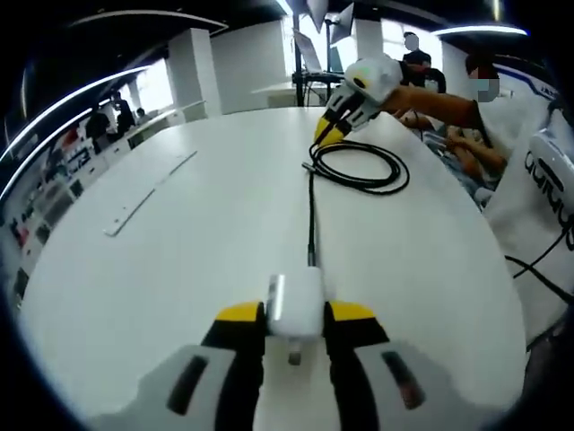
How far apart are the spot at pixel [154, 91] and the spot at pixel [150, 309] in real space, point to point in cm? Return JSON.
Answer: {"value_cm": 624.2}
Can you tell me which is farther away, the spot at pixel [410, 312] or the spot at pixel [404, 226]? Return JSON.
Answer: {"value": "spot at pixel [404, 226]"}
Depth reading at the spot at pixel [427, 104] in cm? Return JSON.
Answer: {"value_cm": 25.5}
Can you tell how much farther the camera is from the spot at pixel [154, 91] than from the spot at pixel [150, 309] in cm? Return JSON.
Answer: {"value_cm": 333.4}
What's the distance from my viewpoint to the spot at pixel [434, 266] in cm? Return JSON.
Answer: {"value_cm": 14.0}
